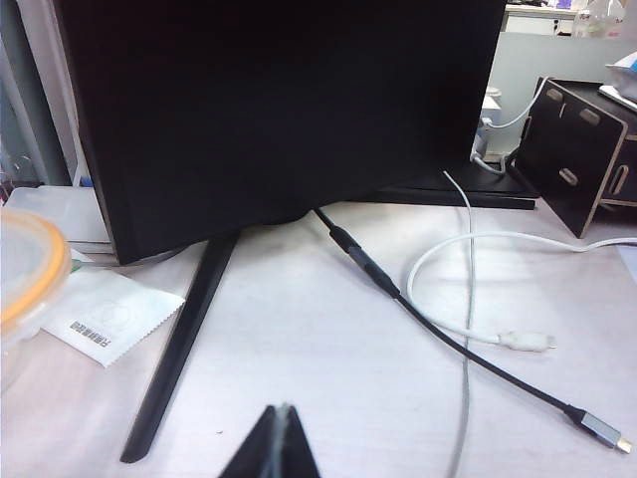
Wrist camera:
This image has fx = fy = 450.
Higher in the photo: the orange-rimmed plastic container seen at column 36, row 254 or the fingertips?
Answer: the orange-rimmed plastic container seen at column 36, row 254
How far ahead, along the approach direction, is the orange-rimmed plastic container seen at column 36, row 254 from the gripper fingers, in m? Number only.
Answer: 0.157
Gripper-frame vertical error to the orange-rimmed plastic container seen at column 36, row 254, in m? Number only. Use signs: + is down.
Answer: 0.054
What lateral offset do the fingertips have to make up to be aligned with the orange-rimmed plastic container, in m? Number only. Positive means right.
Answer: -0.158
